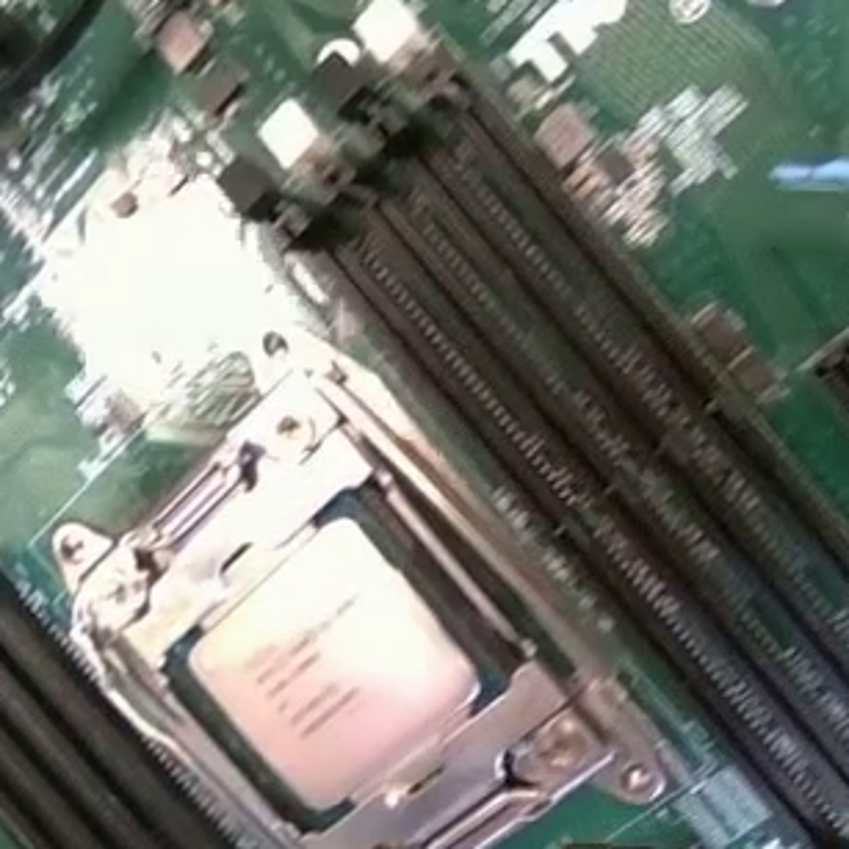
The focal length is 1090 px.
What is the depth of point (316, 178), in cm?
15.9
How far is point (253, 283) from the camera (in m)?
0.181
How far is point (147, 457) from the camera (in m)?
0.194
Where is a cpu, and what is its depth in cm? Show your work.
Position in the image: (319, 678)
Edges: (252, 589), (402, 756)
Size in pixels = √((402 − 252)² + (756 − 589)²) = 224 px
True size ≈ 3.9 cm
Depth = focal length × true size / size in pixels = 1090 × 3.9 / 224 = 19.0 cm
